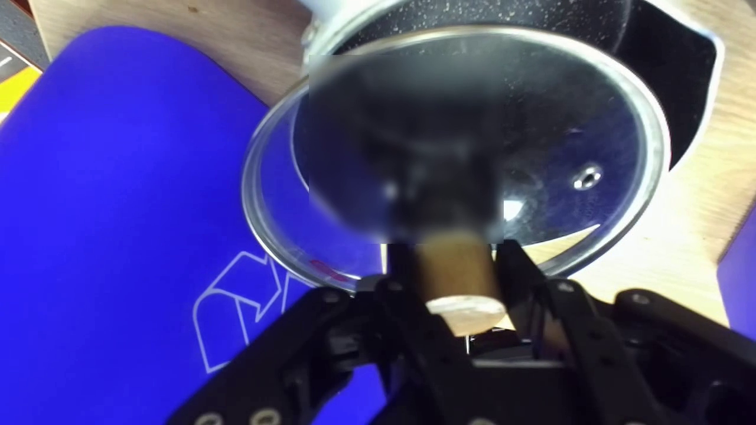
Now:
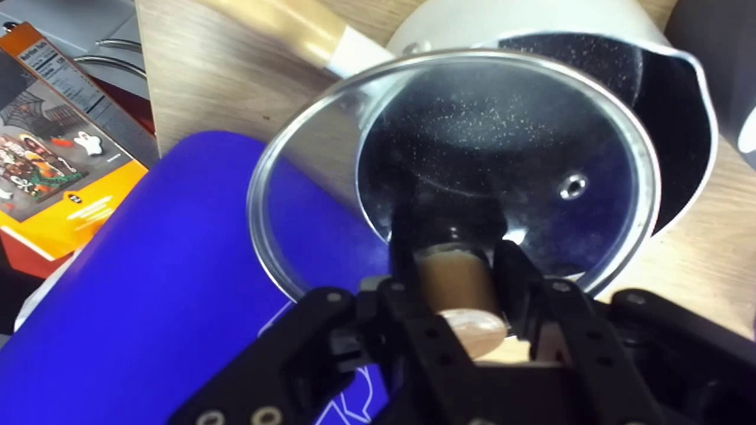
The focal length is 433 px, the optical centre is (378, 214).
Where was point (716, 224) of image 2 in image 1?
[715, 158]
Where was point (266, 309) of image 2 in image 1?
[205, 272]
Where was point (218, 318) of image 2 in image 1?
[137, 291]
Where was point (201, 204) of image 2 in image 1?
[103, 130]
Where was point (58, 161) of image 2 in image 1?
out of view
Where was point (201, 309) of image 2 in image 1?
[110, 280]
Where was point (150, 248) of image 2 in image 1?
[25, 195]
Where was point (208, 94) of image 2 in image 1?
out of view
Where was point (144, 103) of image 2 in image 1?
out of view
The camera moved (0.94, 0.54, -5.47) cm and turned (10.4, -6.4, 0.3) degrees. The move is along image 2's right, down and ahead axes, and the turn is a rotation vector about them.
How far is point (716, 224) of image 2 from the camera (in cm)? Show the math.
Same point in image 1: (715, 158)
Lens distortion: small
With the camera's turn undone = (715, 158) rotated by (-10.4, 6.4, -0.3) degrees = (797, 233)
Parallax in x = 797 - 716 = 81 px
Pixels from centre = 797 - 378 = 419 px
Depth = (focal length × move right - pixels from centre × move ahead) / parallax = (433 × 0.94 - 419 × (-5.47)) / 81 = (407.02 - (-2291.93)) / 81 = 2698.95 / 81 = 33.3 cm
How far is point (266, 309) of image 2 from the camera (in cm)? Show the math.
Same point in image 1: (205, 272)
Lens distortion: small
With the camera's turn undone = (205, 272) rotated by (-10.4, 6.4, -0.3) degrees = (254, 352)
Parallax in y = 352 - 309 = 43 px
Pixels from centre = 352 - 214 = 138 px
Depth = (focal length × move down - pixels from centre × move ahead) / parallax = (433 × 0.54 - 138 × (-5.47)) / 43 = (233.82 - (-754.86)) / 43 = 988.68 / 43 = 23.0 cm
